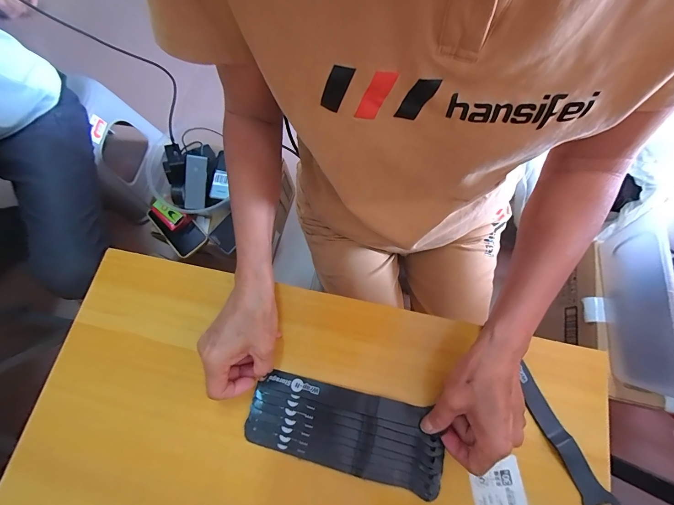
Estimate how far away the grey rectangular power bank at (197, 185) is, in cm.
69.5
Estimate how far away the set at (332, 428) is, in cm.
30.6
